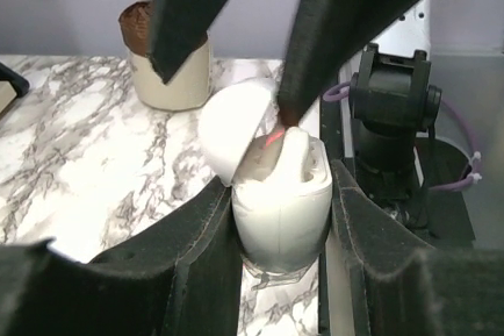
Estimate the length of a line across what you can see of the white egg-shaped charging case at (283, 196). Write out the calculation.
True size ≈ 4.9 cm
Edges: (236, 84), (311, 263)
Size in pixels = sqrt((311 - 236)^2 + (263 - 84)^2) = 194 px
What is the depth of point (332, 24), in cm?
12.6
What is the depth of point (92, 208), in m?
0.483
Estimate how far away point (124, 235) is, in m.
0.455
